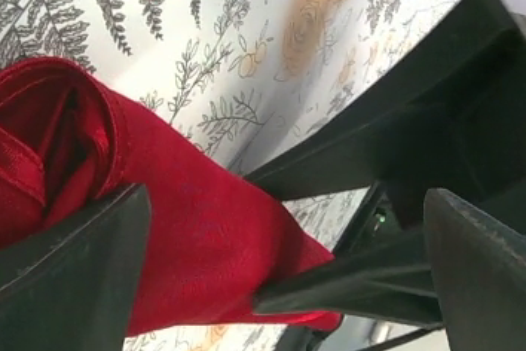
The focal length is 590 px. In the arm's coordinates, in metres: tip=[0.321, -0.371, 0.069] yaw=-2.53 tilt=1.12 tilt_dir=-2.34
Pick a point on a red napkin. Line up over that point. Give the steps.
Red napkin: pixel (57, 142)
Where the gripper would land: (178, 160)
Gap right in the image: about -0.028 m
Gap up in the image: about 0.026 m
Image right, in the arm's axes = (cos(yaw), sin(yaw)) = (cos(-2.53), sin(-2.53)) = (-0.819, -0.574)
Image up, in the arm's axes = (-sin(yaw), cos(yaw)) = (0.574, -0.819)
Move = gap right * image right + gap up * image up = -0.028 * (-0.819, -0.574) + 0.026 * (0.574, -0.819) = (0.038, -0.005) m
Goal = tip + move = (0.321, -0.371) + (0.038, -0.005) = (0.359, -0.376) m
Length of the move = sqrt(0.038^2 + (-0.005)^2) = 0.038 m
Lined up before moving (within 0.02 m)? 0.038 >= 0.02, so no
